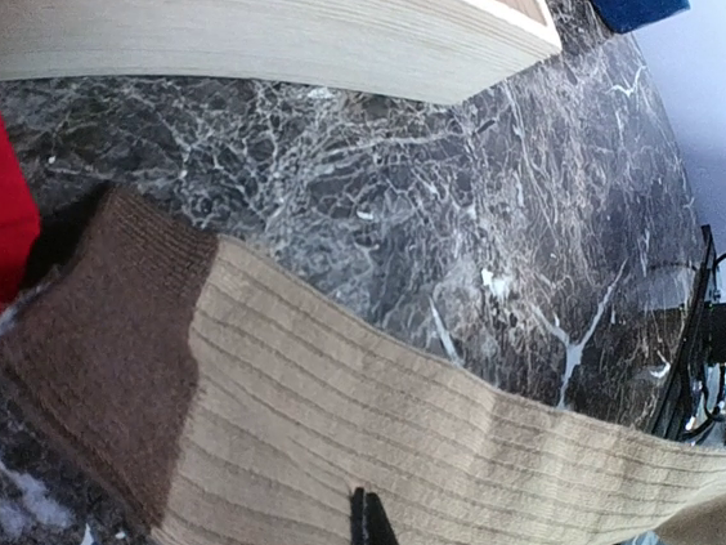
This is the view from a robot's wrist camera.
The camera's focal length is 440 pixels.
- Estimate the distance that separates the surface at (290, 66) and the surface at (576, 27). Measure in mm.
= 282
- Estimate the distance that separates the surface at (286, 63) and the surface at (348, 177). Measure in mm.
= 38
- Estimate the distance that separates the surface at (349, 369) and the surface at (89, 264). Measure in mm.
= 71
